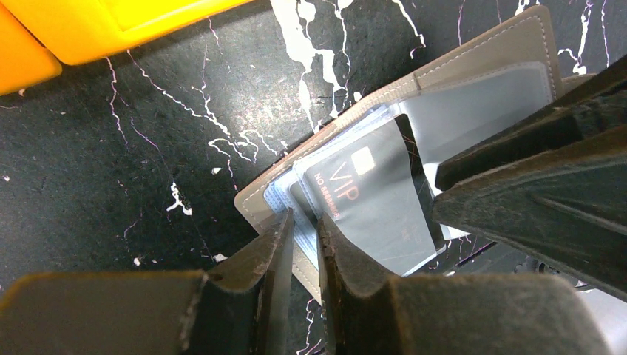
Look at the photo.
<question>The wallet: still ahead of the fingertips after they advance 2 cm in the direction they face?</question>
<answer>yes</answer>
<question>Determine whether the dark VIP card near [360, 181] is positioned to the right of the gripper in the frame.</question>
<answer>yes</answer>
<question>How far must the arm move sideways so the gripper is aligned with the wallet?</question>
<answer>right: 9.5 cm</answer>
